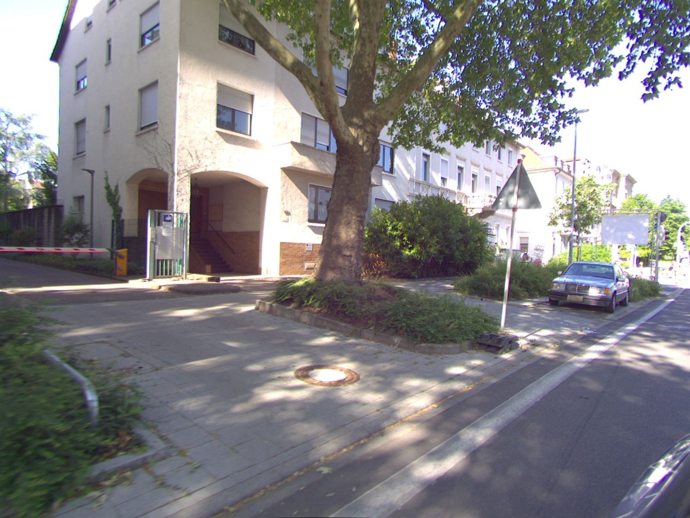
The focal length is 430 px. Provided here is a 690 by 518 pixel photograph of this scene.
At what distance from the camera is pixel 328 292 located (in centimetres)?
770

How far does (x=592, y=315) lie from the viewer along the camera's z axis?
11.8 meters

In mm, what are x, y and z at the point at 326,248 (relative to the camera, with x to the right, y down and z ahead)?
(-372, -196, 8491)

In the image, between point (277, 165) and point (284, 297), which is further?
point (277, 165)

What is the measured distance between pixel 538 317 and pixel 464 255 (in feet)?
37.4

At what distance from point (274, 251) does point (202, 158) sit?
4687mm

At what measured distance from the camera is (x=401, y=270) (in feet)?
61.2

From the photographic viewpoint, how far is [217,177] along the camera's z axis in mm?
18757

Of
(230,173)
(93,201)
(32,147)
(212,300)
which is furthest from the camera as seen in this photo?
(32,147)

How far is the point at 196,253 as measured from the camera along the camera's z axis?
19.4 metres

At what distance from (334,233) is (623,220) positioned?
20.6 meters

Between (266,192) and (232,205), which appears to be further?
(232,205)

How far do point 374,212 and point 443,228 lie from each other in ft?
10.7

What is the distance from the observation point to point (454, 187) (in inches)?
1227

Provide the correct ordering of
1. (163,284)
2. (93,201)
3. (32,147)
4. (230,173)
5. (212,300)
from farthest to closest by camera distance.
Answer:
(32,147) > (93,201) > (230,173) > (163,284) > (212,300)

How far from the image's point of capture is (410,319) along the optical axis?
268 inches

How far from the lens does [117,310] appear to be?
786cm

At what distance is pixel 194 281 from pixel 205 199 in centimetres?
1016

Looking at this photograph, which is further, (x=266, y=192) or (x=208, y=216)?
(x=208, y=216)

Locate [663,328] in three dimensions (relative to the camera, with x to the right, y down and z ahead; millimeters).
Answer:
(6996, 1477, 9904)

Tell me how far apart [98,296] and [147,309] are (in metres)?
2.27

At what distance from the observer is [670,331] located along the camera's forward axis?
9.47m

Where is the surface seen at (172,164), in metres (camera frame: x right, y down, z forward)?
(-6.20, -3.26, 14.98)
